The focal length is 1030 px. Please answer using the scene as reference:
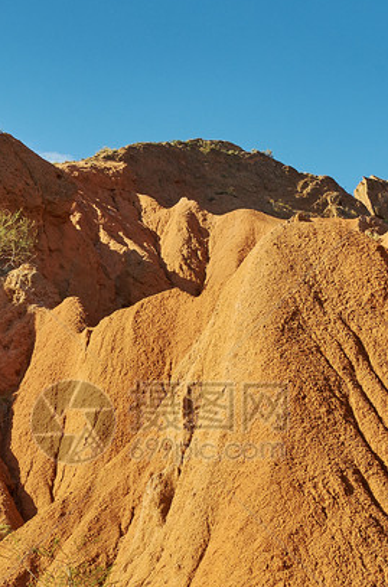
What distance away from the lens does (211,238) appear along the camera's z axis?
4539 centimetres

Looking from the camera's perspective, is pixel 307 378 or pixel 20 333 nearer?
pixel 307 378

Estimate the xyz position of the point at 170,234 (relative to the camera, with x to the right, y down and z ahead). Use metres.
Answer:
(-1.02, -2.52, 45.48)

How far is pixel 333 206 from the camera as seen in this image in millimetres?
64605

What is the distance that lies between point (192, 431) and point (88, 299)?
1479 cm

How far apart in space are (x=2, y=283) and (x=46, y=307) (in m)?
1.68

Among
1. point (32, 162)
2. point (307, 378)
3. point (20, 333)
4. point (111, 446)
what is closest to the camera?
point (307, 378)

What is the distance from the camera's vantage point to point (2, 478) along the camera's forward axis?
72.3 ft

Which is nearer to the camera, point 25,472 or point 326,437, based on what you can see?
point 326,437

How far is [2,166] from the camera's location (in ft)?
103

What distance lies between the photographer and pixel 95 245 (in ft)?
124

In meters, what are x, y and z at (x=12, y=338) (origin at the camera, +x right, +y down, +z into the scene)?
(-4.65, 1.15, 26.22)

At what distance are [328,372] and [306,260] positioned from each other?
2610mm

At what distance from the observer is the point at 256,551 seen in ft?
49.6

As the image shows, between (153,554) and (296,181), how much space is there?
175ft

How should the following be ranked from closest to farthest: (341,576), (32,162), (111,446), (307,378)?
(341,576) < (307,378) < (111,446) < (32,162)

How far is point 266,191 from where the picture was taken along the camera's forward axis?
2591 inches

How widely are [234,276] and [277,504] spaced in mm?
6305

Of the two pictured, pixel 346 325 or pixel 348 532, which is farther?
pixel 346 325

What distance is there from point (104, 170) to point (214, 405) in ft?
123

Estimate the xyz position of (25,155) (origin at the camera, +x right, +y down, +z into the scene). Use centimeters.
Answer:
(-531, -430, 3292)

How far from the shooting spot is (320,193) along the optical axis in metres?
67.2

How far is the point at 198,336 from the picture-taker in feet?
70.3
